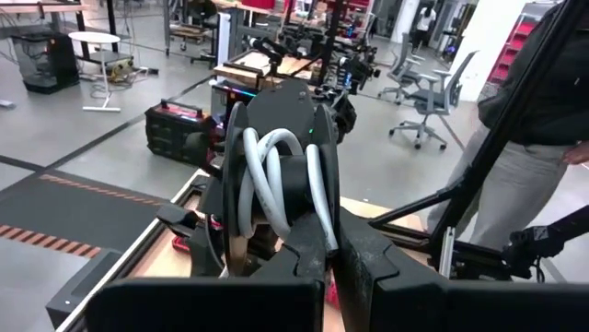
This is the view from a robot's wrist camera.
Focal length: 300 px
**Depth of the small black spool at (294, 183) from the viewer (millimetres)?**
112 mm

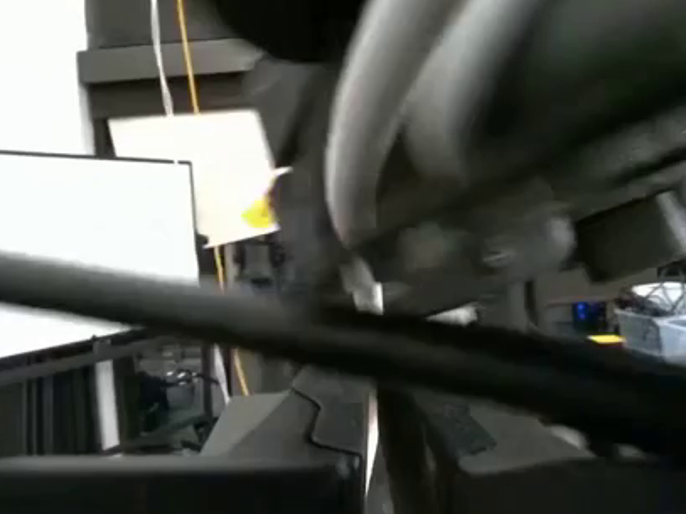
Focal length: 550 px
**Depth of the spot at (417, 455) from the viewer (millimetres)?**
73 mm

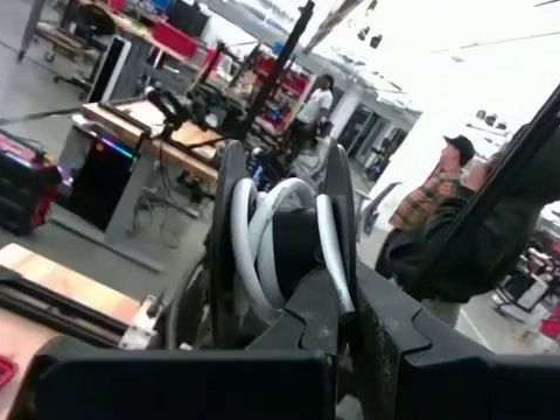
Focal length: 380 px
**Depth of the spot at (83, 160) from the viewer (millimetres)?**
2545 mm

